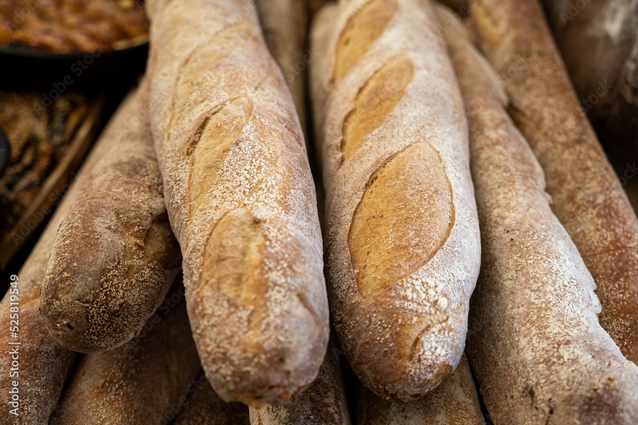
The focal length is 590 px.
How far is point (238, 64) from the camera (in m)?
0.381
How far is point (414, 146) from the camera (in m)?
0.357
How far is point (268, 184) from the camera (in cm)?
30.8
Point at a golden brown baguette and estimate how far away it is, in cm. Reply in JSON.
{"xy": [113, 245], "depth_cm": 32.3}
